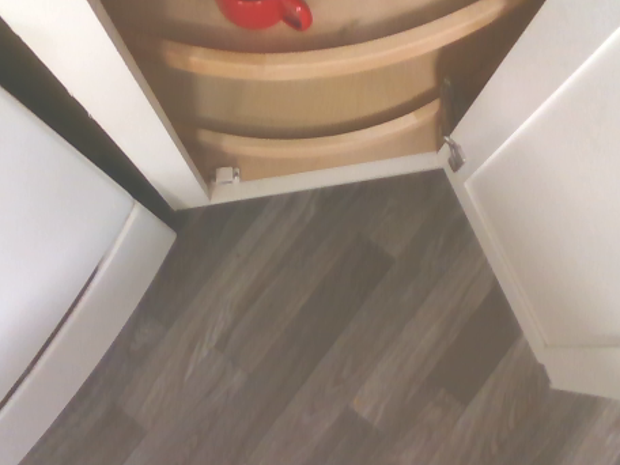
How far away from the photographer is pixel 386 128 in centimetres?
103.3

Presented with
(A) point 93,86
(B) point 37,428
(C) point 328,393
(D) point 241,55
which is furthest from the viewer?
(C) point 328,393

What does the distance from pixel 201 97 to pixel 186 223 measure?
0.674ft

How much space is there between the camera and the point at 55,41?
1.681 feet

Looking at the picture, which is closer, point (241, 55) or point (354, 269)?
point (241, 55)

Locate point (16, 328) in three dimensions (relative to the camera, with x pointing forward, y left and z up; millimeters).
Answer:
(758, 271, -89)

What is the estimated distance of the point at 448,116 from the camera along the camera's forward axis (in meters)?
1.023

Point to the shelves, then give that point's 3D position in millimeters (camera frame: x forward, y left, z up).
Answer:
(359, 37), at (757, -46, 180)

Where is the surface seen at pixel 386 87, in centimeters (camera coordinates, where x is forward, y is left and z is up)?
(106.3, -9.9, 18.7)

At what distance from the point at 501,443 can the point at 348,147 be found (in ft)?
1.498

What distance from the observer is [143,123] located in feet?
2.305

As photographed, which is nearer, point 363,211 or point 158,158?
point 158,158

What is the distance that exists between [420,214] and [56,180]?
633 mm

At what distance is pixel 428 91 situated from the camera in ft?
3.490

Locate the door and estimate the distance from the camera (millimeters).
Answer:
[594,191], 687 millimeters

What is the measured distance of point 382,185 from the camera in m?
1.186

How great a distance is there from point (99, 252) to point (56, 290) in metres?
0.069

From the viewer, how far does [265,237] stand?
1.176m

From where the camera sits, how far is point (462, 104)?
1043 millimetres
